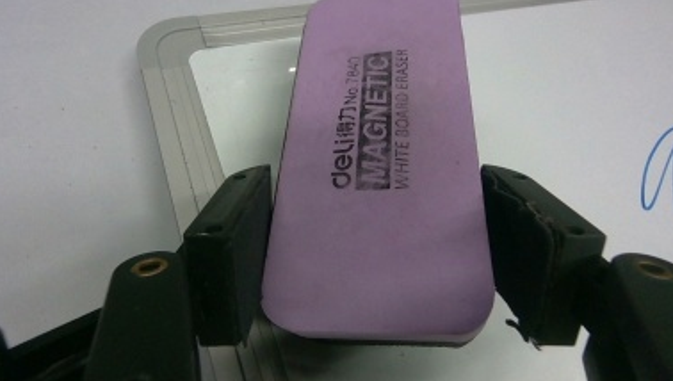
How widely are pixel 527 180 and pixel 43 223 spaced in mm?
140

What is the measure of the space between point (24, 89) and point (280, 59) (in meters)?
0.10

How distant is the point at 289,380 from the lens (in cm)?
10.5

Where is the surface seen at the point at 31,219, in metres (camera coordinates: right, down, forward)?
(-0.095, 0.009, 0.120)

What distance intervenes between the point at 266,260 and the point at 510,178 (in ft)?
0.19

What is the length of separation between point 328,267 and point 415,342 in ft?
0.08

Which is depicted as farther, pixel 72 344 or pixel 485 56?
pixel 485 56

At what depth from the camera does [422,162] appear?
0.09 meters

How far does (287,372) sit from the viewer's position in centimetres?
10.5

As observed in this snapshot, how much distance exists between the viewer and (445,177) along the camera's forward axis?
8.7cm

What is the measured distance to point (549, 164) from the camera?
155mm

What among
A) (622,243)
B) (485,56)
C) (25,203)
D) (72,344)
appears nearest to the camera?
(72,344)

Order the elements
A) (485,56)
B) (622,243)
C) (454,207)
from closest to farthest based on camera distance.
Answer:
(454,207), (622,243), (485,56)

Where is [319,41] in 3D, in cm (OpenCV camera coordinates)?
(-0.5, -4.2, 10.9)

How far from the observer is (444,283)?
78 mm

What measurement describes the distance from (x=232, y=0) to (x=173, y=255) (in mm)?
152

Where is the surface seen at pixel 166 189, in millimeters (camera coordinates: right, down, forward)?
(-58, 0, 132)

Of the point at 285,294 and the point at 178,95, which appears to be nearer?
the point at 285,294

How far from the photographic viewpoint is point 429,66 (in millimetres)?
100

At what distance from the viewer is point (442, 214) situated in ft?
0.27

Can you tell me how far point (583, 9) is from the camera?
0.701 ft

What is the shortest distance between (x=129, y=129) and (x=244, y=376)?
9.7cm
